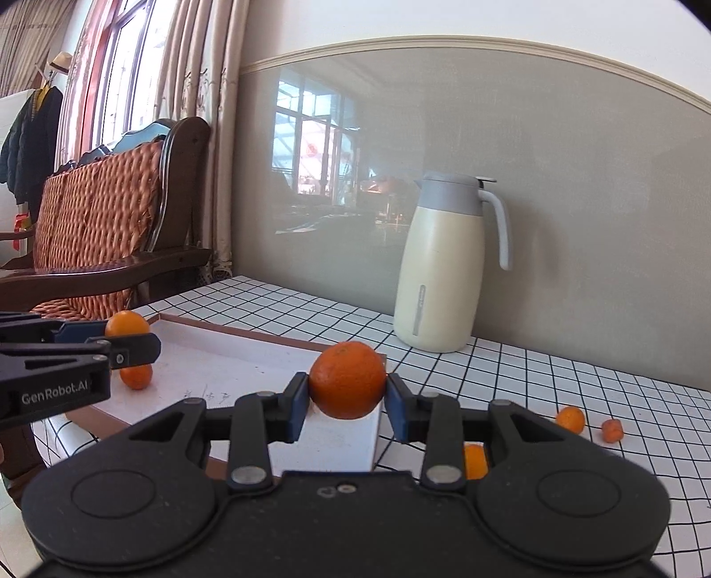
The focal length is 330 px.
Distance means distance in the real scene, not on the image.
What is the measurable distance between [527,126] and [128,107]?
166.6 cm

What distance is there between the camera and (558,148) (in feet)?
1.468

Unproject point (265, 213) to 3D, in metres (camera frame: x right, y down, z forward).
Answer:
(-0.204, -0.217, 0.770)

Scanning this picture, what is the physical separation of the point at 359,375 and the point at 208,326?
0.352 metres

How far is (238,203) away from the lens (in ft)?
2.630

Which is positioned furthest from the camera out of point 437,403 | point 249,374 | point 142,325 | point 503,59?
point 503,59

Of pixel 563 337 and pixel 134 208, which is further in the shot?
pixel 134 208

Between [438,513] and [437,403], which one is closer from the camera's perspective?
[438,513]

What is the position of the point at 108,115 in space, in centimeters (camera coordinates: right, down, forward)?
(-150.2, -117.0, 140.6)

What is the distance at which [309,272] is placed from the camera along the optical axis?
750 millimetres

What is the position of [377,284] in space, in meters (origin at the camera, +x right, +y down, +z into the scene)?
(0.057, -0.037, 0.680)

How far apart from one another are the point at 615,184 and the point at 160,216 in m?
0.949

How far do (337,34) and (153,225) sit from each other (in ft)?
2.061

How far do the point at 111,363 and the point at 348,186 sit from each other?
23.50 inches

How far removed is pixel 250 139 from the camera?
0.738 metres

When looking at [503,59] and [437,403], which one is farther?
[503,59]

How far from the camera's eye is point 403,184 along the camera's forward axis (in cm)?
60.2

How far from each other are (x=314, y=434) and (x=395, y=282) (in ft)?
1.330

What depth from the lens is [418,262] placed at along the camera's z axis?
0.481 m

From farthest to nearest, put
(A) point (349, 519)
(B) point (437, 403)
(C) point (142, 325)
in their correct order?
(C) point (142, 325) → (B) point (437, 403) → (A) point (349, 519)

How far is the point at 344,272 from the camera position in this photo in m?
0.708

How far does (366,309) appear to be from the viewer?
70.2cm

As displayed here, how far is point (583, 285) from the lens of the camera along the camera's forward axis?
1.594 feet
